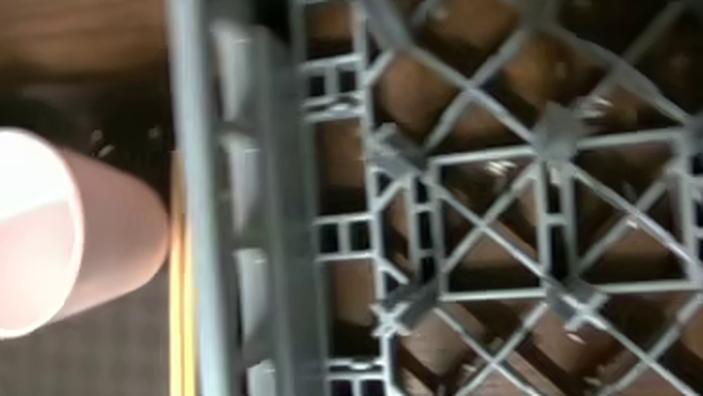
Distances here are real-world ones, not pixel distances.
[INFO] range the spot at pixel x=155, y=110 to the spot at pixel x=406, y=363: 17 cm.
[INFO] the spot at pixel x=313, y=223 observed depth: 26 cm.
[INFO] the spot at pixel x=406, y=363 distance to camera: 26 cm.
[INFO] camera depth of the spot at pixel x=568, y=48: 25 cm.
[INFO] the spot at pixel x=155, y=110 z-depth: 30 cm.
